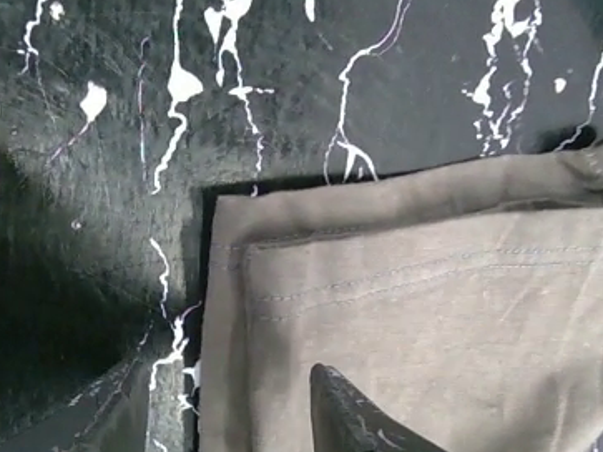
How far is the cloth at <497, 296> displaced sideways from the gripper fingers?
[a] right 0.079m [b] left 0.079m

[a]

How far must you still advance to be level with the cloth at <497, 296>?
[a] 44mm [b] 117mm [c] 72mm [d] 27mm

[a]

